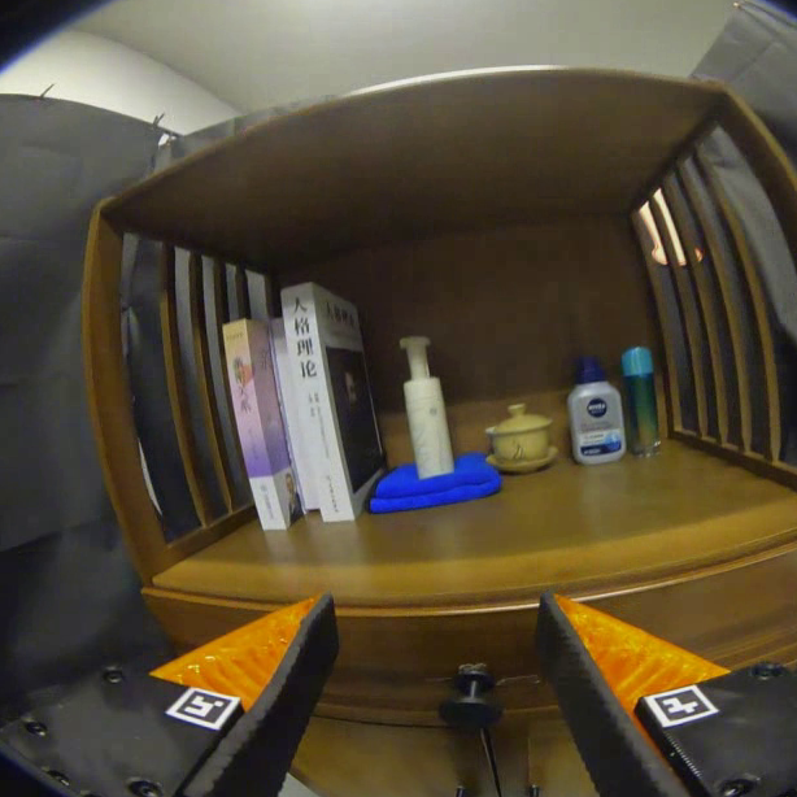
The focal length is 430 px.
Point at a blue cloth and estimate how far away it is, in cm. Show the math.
Pixel: (408, 492)
Opposite edges: (373, 494), (498, 471)
Span in the image = sqrt((498 - 373)^2 + (494 - 471)^2) = 127 px
Real span ≈ 13.0 cm
Depth = focal length * real span / span in the image = 430 * 13.0 / 127 = 44.0 cm
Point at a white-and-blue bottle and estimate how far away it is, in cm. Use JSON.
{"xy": [592, 401], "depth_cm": 46.0}
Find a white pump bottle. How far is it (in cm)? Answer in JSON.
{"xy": [425, 399], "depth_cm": 47.5}
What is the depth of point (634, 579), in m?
0.218
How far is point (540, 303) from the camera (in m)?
0.549
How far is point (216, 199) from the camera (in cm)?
30.1
